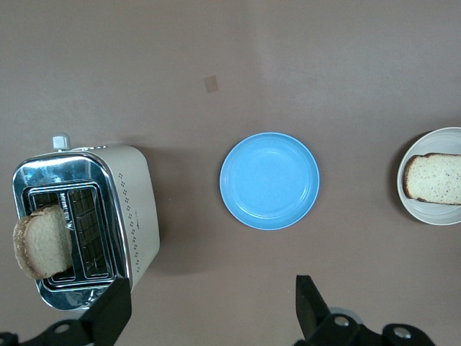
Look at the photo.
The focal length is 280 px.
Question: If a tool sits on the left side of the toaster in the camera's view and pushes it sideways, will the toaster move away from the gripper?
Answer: no

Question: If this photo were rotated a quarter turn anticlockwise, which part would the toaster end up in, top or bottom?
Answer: bottom

